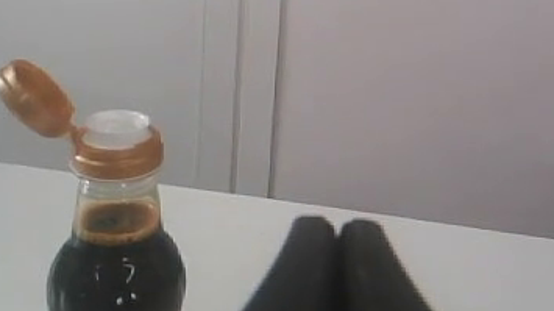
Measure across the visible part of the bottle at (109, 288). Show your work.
Physical span ≈ 6.4 cm
Opposite edges: (47, 288), (184, 288)
Apparent span = 184 − 47 = 137 px
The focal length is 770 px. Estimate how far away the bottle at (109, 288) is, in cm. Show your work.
Distance from the camera = focal length × physical span ÷ apparent span = 770 × 6.4 ÷ 137 = 36.0 cm
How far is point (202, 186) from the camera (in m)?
1.35
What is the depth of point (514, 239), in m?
0.78
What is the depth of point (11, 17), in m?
1.31
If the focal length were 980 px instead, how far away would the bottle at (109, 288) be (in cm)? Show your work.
Distance from the camera = focal length × physical span ÷ apparent span = 980 × 6.4 ÷ 137 = 45.8 cm
